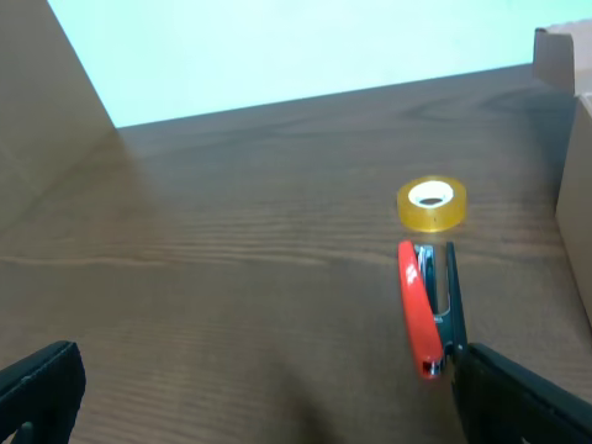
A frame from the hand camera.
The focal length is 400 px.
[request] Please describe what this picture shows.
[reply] The picture shows a red and dark stapler and a roll of yellow tape on a dark wood-grain surface, with two black gripper fingers at the lower edge and part of a box at the right.
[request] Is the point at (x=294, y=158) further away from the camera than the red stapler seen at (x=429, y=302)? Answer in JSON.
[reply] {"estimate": true}
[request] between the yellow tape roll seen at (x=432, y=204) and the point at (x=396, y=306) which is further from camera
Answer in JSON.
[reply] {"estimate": "yellow tape roll seen at (x=432, y=204)"}
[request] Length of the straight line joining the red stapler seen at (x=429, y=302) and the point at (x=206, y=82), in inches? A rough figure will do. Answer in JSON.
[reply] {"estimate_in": 20}
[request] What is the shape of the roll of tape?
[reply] The roll of tape is ring-shaped, with a round hole in its centre.
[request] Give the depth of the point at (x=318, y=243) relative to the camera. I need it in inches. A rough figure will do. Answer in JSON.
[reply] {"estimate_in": 14}
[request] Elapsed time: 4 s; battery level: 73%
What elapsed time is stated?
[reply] 4 s
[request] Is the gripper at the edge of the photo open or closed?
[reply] It is open.
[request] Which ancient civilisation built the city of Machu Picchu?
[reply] Machu Picchu was built by the Inca civilisation in the fifteenth century.
